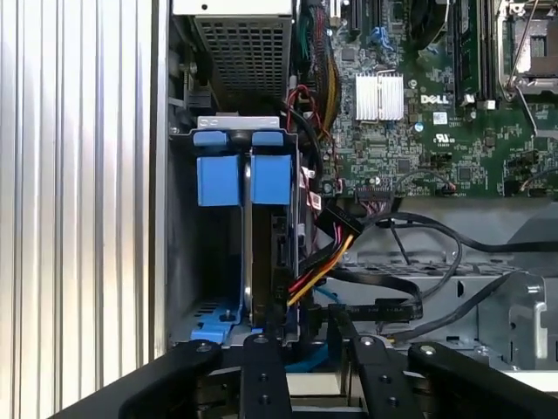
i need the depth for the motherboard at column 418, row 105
32.7 cm.
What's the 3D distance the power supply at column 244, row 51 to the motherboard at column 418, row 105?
18.9 cm.
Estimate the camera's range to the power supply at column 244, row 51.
21.9 cm.
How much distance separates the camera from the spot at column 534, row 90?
32.1 cm.
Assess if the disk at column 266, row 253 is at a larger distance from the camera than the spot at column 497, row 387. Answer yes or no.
Yes.
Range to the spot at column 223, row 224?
31.3 cm.
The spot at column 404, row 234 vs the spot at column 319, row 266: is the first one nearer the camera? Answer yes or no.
No.
